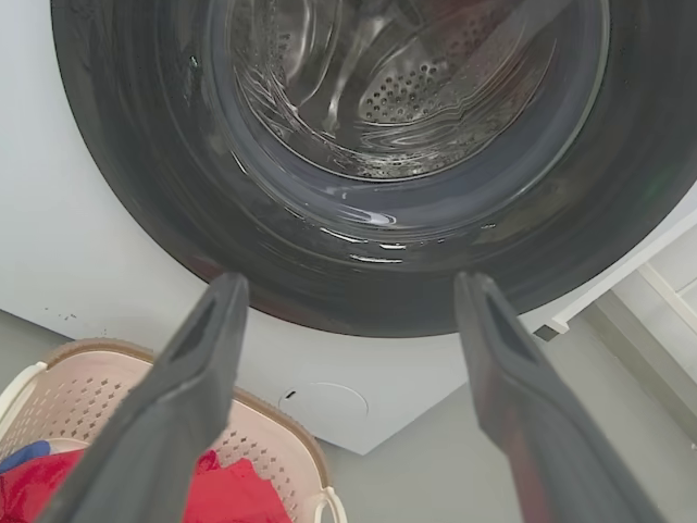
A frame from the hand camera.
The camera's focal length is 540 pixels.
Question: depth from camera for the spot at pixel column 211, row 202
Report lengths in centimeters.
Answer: 45.8

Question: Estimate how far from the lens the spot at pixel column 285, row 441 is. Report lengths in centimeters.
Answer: 56.3

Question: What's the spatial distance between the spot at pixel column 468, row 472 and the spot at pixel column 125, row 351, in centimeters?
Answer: 64.7

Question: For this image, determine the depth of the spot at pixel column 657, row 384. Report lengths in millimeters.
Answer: 1698

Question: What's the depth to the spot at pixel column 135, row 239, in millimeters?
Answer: 516

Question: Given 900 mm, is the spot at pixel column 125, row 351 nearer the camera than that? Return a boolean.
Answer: True

